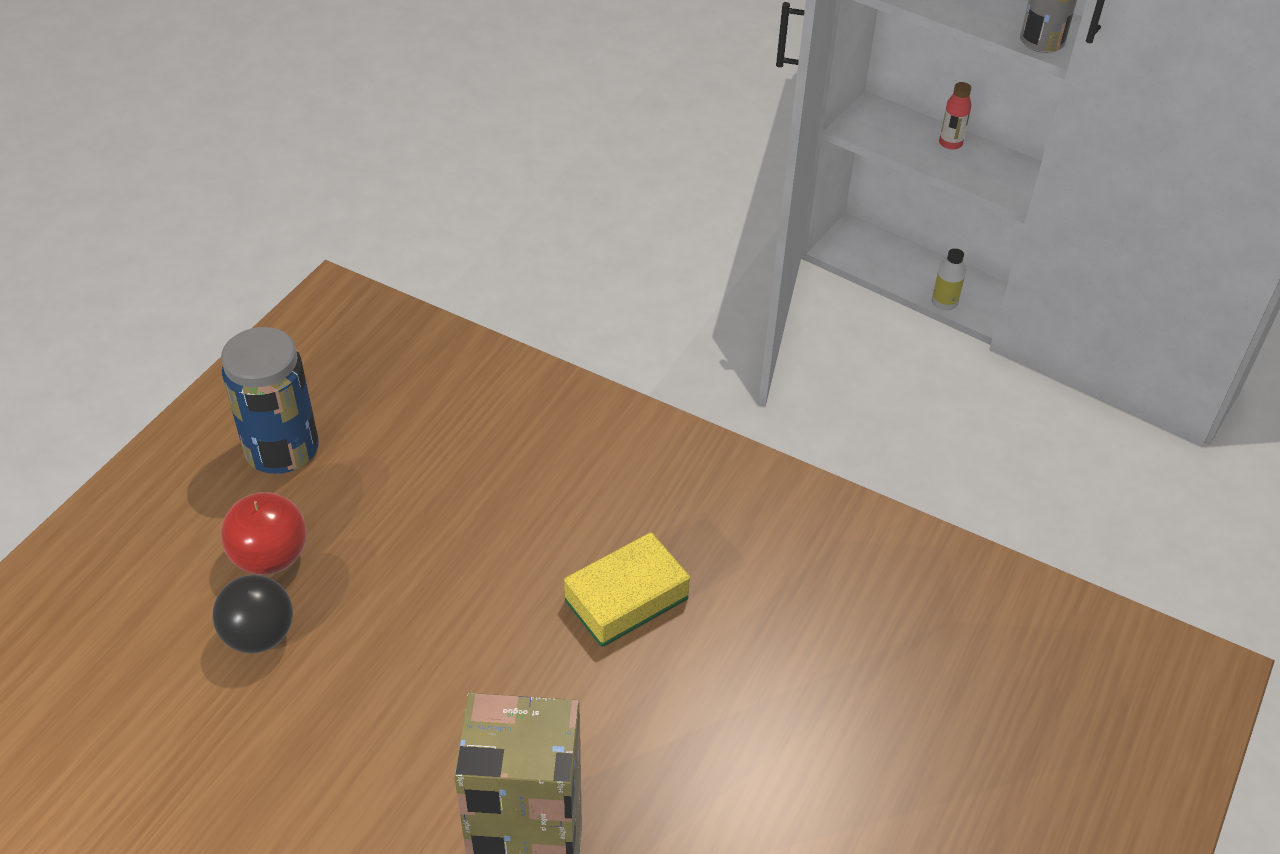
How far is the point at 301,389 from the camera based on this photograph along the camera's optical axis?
4.412ft

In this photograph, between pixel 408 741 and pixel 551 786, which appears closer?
pixel 551 786

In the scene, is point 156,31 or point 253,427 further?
point 156,31

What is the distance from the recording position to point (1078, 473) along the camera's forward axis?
2586 mm

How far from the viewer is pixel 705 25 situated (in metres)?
3.513

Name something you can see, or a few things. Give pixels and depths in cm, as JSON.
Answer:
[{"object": "sponge", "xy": [626, 589], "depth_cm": 127.6}, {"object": "box", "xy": [520, 775], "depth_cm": 97.7}]

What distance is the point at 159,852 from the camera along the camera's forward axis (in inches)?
44.92

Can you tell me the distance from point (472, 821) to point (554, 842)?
0.062 metres

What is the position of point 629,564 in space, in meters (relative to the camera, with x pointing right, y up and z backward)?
(-0.009, -0.122, -1.294)

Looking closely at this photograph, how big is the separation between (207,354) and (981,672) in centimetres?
187.4

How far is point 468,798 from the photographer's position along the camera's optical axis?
0.999m

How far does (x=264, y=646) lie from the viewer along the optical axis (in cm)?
123.6

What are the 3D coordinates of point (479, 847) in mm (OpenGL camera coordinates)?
(-116, -303, -1054)

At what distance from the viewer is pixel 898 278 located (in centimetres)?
289.4

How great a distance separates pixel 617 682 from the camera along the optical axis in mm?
1253

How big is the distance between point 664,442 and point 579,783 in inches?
17.26

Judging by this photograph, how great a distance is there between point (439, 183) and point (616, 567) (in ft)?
6.405

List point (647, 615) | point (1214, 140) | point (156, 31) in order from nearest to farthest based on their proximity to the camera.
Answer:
point (647, 615)
point (1214, 140)
point (156, 31)
